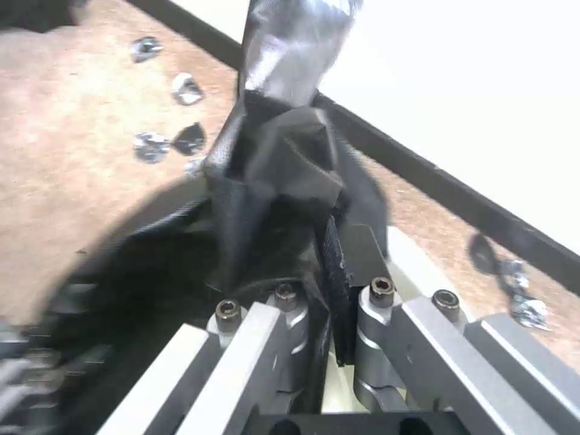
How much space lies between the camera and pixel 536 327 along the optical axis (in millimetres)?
462

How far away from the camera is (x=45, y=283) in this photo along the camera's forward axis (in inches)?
17.11

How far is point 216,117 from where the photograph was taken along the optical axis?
0.581 metres

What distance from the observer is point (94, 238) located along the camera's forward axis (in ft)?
1.547
